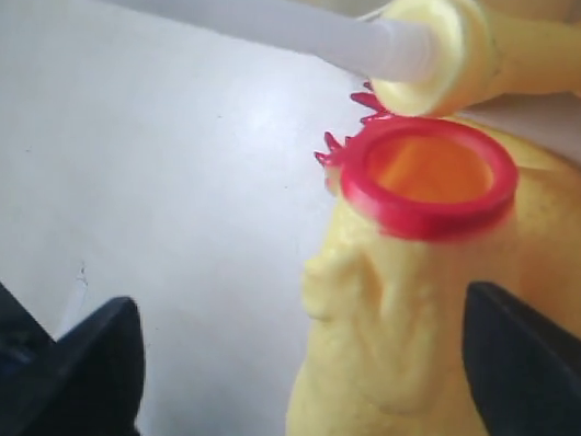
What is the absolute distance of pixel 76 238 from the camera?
0.511 m

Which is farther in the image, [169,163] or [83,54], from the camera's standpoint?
[83,54]

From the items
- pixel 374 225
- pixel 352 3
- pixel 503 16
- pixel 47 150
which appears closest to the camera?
pixel 374 225

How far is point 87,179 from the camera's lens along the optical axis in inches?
20.16

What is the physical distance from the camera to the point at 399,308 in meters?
0.105

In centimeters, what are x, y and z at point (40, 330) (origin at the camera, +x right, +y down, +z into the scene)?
(-23.8, 10.6, 53.0)

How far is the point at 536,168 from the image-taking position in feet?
0.764

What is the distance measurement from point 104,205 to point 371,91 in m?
0.274

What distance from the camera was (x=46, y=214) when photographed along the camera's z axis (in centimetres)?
54.7

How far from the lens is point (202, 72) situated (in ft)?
1.420

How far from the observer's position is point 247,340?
37.4cm

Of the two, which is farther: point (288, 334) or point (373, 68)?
point (288, 334)

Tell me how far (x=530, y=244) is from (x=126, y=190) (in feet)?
1.171

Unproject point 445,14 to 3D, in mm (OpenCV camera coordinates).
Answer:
(42, -56, 145)

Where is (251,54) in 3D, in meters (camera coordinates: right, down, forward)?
(-0.029, -0.124, 0.403)

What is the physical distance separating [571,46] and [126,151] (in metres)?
0.388

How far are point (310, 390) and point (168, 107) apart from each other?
0.337 m

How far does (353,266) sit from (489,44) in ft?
0.238

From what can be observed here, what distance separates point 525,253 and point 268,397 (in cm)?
21.0

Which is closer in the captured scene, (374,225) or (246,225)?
(374,225)

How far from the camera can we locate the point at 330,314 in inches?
5.76

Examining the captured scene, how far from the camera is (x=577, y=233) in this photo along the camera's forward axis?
20.5 cm

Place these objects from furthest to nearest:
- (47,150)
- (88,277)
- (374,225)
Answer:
(47,150) > (88,277) > (374,225)
